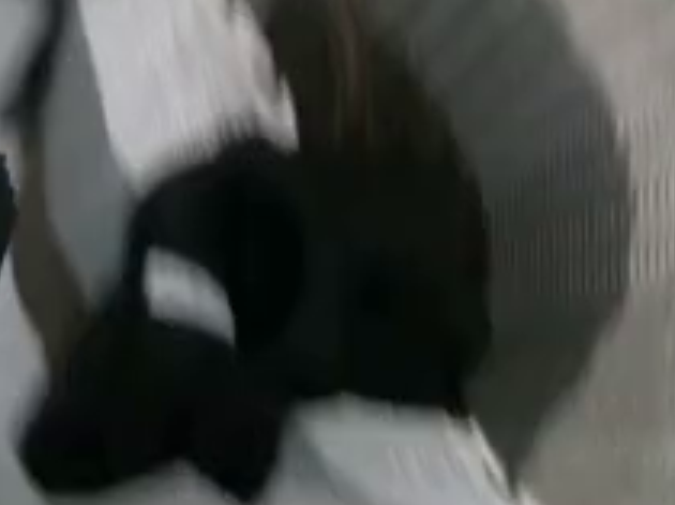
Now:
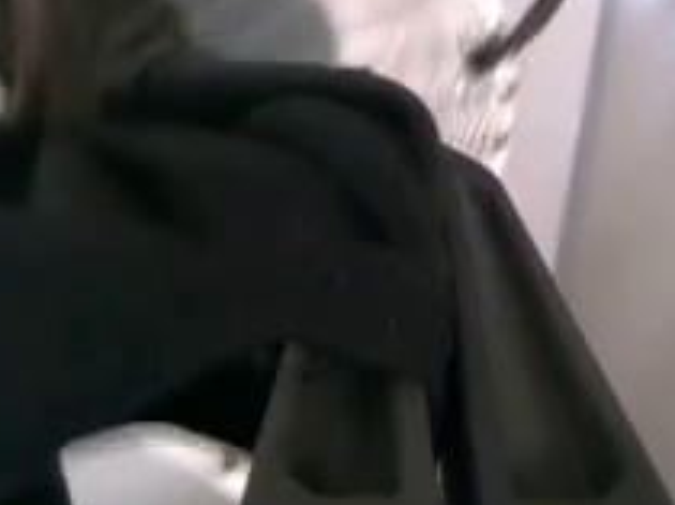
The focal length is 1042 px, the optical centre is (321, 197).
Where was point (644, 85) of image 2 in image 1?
out of view
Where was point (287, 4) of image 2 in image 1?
[556, 74]
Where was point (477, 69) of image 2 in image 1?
out of view
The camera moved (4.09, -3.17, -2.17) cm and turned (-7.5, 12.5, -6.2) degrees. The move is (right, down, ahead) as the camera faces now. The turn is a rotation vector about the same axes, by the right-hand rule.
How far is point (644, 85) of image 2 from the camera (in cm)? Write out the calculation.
Same point in image 1: out of view, so can't triangulate
Depth ≈ 128.4 cm
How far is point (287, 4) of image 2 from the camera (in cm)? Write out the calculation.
Same point in image 1: (556, 74)
Lens distortion: small
Without the rotation = (556, 74) rotated by (7.5, -12.5, 6.2) degrees = (347, -48)
Shift in x = 347 − 287 = 60 px
Pixels from centre = 347 − 321 = 26 px
Depth = (focal length × move right − pixels from centre × move ahead) ÷ shift = (1042 × 4.09 − 26 × (-2.17)) ÷ 60 = (4261.78 − (-56.42)) ÷ 60 = 4318.2 ÷ 60 = 72.0 cm
